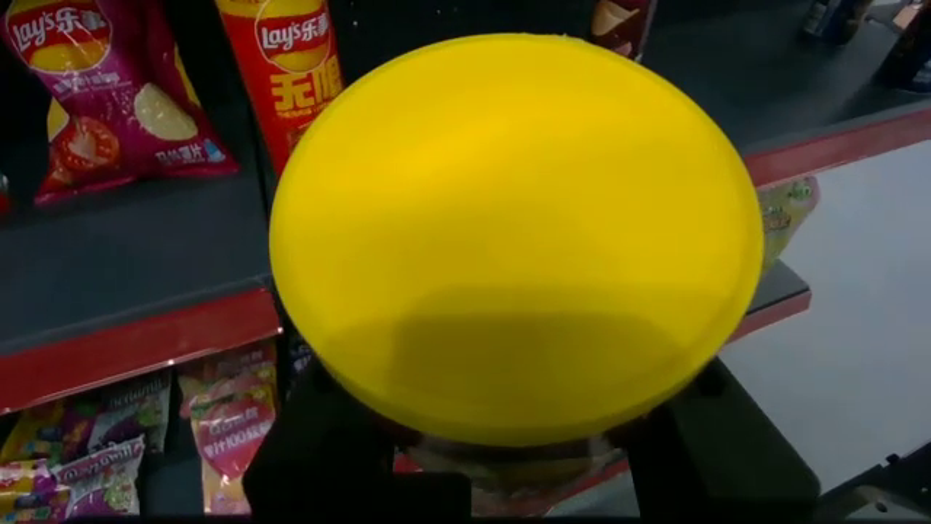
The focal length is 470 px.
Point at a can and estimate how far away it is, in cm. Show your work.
Location: (280, 29)
Edges: (245, 88), (336, 57)
Apparent size = √((336 - 245)² + (88 - 57)²) = 96 px
Physical size ≈ 6.2 cm
Distance = focal length · physical size / apparent size = 470 · 6.2 / 96 = 30.4 cm
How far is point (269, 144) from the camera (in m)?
0.341
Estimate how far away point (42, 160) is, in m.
0.443
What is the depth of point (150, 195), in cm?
42.1
